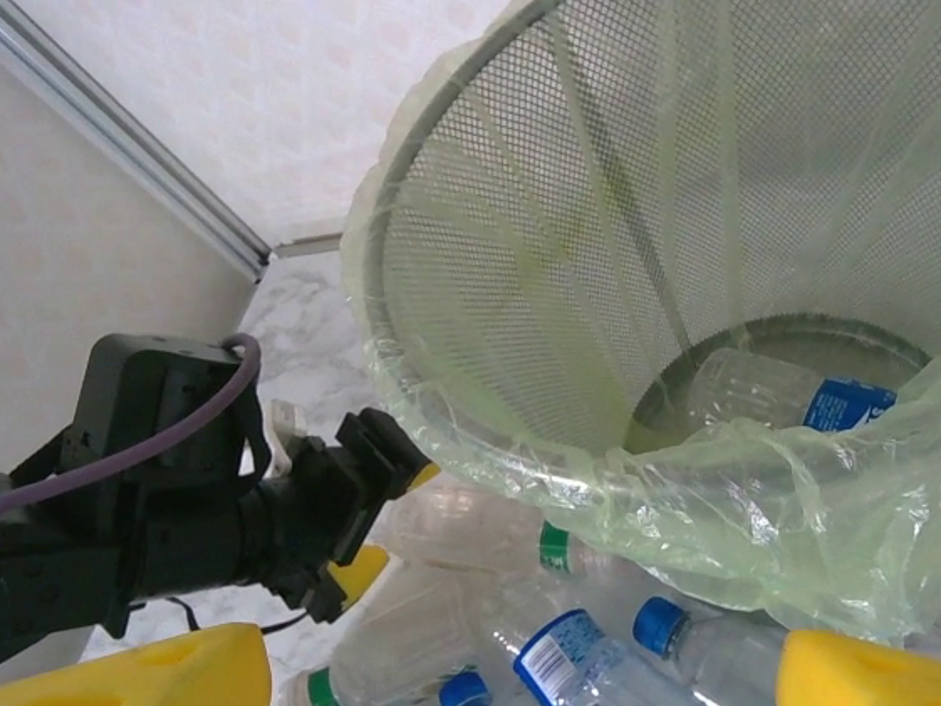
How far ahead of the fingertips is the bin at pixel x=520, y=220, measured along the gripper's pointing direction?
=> about 27.5 centimetres
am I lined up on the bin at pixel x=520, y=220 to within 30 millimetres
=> yes
